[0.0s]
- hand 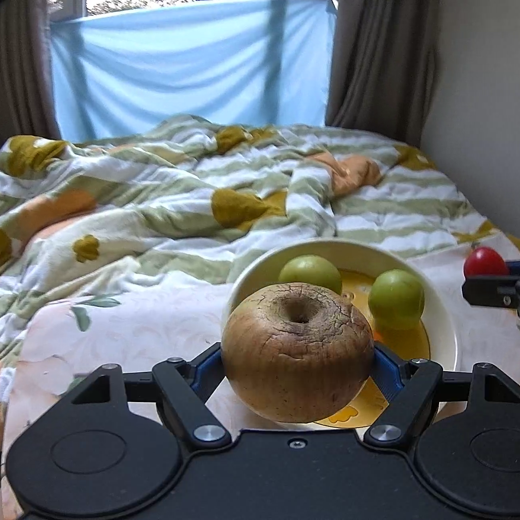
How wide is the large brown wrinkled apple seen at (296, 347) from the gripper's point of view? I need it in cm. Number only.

6.3

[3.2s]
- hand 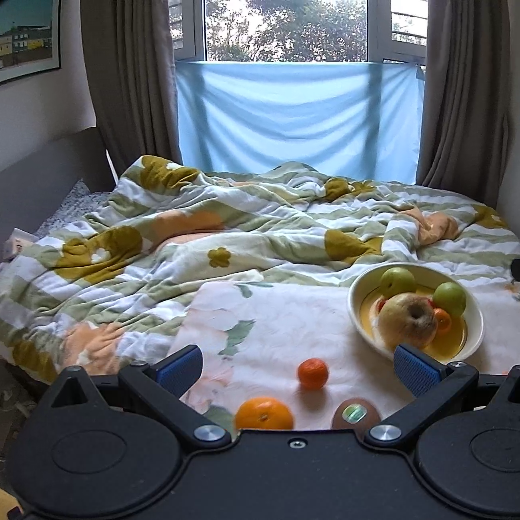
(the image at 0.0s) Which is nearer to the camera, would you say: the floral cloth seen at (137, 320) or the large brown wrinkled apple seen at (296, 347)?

large brown wrinkled apple

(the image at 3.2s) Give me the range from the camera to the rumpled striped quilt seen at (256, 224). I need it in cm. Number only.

94.8

